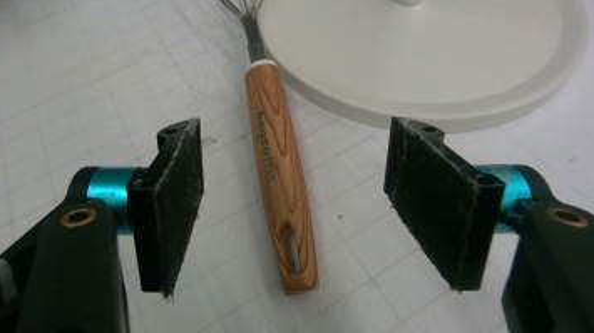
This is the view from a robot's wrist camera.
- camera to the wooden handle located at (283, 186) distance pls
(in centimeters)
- 16.7 cm
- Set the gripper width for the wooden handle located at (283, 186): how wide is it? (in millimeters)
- 21 mm
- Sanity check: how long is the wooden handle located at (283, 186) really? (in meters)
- 0.118 m
